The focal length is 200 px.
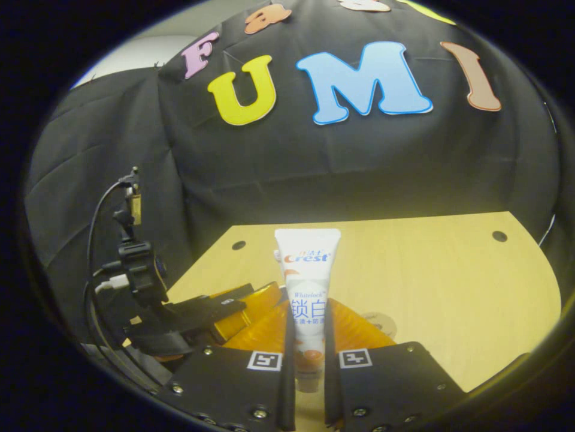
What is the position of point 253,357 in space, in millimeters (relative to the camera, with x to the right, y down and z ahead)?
(-18, 71, 64)

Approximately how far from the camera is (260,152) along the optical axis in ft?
2.032

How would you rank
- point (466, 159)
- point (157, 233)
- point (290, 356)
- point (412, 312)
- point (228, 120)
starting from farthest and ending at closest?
point (157, 233), point (228, 120), point (466, 159), point (412, 312), point (290, 356)

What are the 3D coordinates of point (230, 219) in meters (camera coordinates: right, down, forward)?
(-0.256, 0.019, 0.839)

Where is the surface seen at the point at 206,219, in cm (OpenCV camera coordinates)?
(-40.4, 1.6, 90.1)

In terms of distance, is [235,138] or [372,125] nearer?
[372,125]

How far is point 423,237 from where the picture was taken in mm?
425

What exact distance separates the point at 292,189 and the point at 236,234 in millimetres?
324

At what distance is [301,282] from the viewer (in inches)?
4.77

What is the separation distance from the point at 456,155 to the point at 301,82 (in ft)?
1.590

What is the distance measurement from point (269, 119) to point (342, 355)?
64.7cm

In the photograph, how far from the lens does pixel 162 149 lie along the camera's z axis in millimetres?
788

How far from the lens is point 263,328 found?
0.319ft

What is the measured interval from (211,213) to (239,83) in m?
0.652

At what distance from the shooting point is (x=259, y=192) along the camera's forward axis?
2.310 feet

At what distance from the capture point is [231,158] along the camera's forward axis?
26.99 inches

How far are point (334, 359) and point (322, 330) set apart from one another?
4.8 cm

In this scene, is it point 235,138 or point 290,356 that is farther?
point 235,138

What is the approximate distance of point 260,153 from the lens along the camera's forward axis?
0.622 m

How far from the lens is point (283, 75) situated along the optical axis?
454mm

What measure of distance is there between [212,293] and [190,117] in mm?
794

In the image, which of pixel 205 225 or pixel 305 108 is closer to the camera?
pixel 305 108

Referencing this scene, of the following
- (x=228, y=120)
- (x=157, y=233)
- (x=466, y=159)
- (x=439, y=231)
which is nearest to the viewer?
(x=466, y=159)
